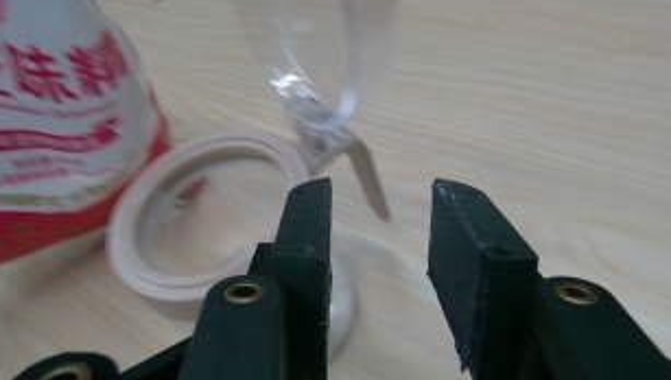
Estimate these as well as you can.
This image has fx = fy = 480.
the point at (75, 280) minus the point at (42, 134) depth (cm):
7
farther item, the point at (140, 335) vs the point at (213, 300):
point at (140, 335)
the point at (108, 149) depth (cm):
24
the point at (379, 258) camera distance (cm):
25
